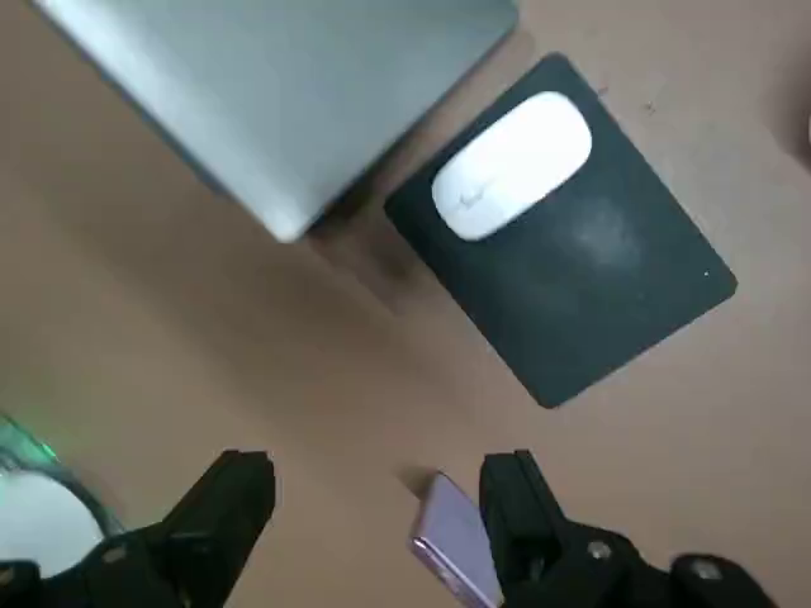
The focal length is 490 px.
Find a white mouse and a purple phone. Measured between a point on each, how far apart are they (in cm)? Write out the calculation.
White mouse: at (515, 165), depth ~ 32.4 cm
Purple phone: at (455, 556), depth ~ 34.2 cm
Offset across the image ~ 27.2 cm
Depth offset = 34.2 - 32.4 = 1.8 cm
Straight-line distance = sqrt(offset across the image**2 + depth offset**2) = sqrt(27.2**2 + 1.8**2) = 27.3 cm
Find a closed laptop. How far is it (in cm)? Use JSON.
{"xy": [279, 89], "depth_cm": 29.8}
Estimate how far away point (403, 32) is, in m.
0.302
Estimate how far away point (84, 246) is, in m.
0.439
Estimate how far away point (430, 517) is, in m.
0.356
